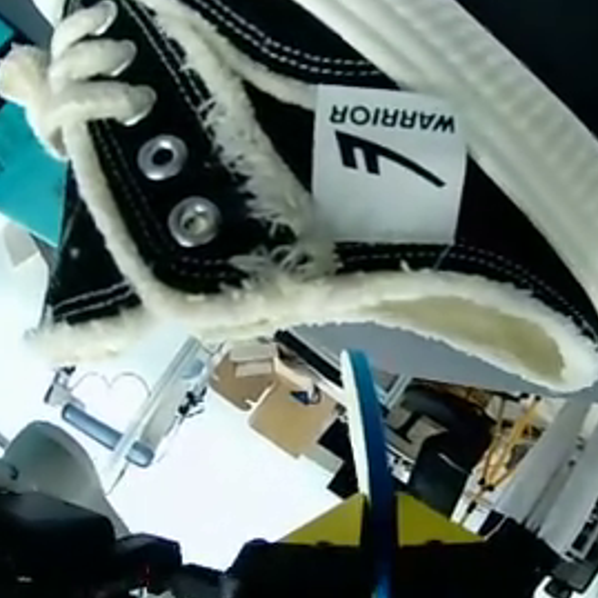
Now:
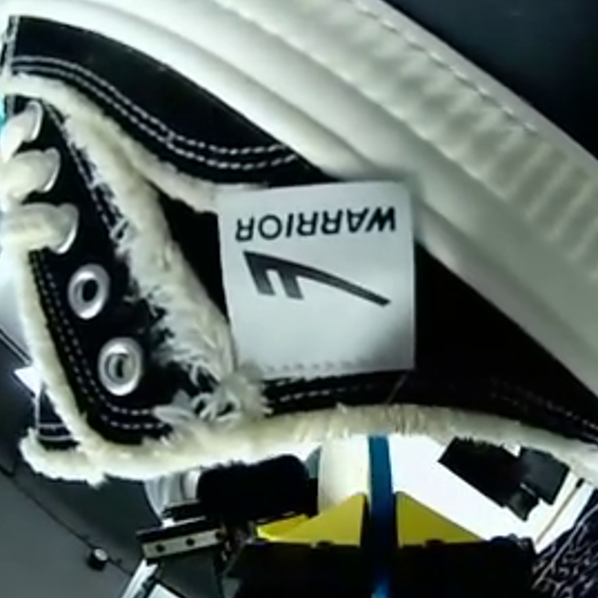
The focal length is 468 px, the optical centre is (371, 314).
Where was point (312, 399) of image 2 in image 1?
[374, 260]
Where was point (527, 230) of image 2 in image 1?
[536, 149]
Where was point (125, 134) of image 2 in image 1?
[220, 34]
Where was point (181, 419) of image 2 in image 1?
[260, 266]
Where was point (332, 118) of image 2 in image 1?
[409, 50]
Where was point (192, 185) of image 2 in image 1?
[283, 82]
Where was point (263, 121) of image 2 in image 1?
[353, 40]
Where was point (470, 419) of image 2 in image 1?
[495, 287]
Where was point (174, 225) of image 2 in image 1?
[259, 111]
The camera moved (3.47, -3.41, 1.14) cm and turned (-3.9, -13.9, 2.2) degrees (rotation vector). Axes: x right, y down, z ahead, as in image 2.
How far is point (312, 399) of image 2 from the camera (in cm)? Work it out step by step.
Match in image 1: (374, 260)
Lens distortion: small
Corrected for the turn = (374, 260) rotated by (3.9, 13.9, -2.2) degrees = (488, 223)
Parallax in x = 488 - 312 = 176 px
Pixels from centre = 488 - 371 = 117 px
Depth = (focal length * move right - pixels from centre * move ahead) / parallax = (468 * 3.47 - 117 * 1.14) / 176 = (1623.96 - 133.38) / 176 = 1490.58 / 176 = 8.5 cm
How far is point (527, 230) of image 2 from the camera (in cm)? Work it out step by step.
Match in image 1: (536, 149)
Lens distortion: too large to triangulate
Depth by eye ~ 7.7 cm
